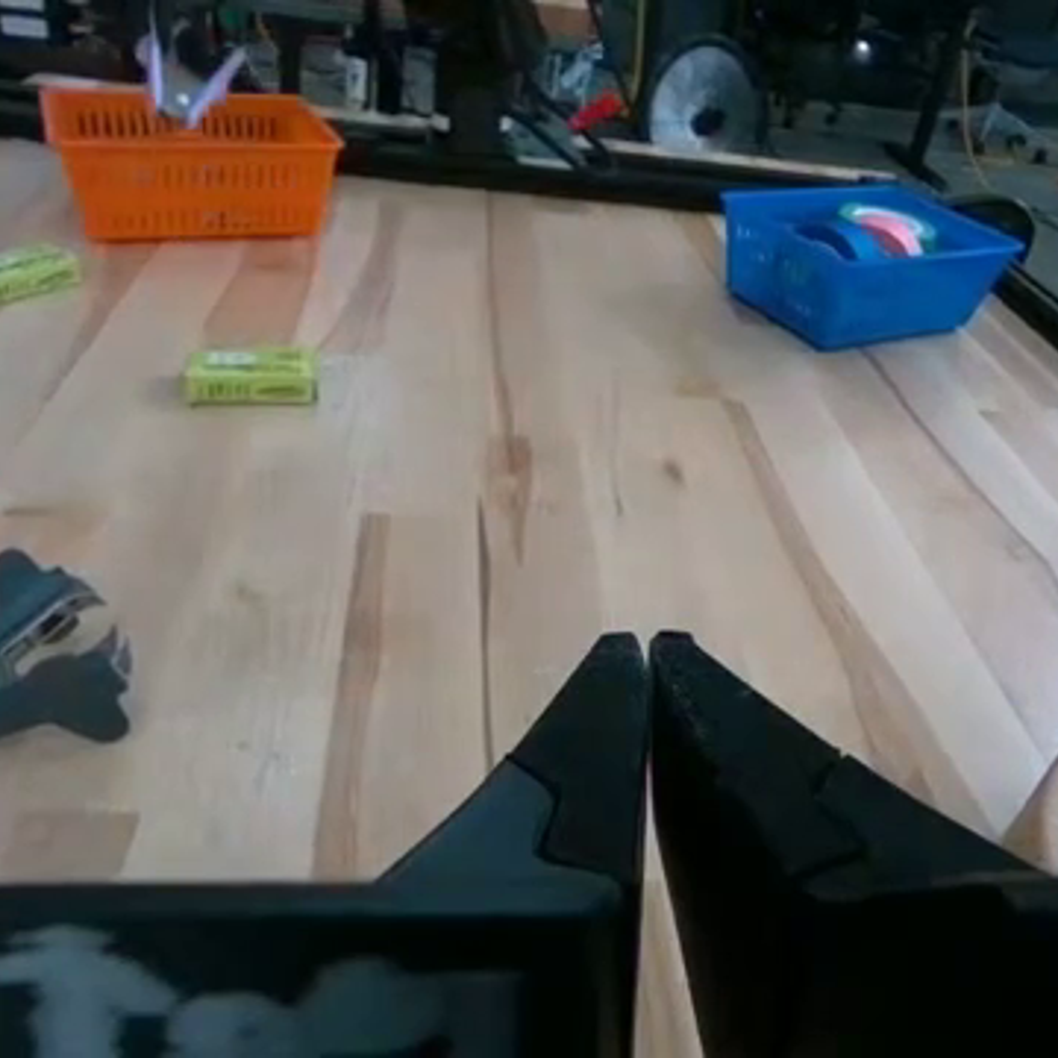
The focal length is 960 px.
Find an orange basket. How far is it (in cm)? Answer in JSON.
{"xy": [192, 154], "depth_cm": 51.0}
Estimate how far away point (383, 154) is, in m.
0.67
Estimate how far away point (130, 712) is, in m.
0.27
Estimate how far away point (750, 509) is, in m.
0.39
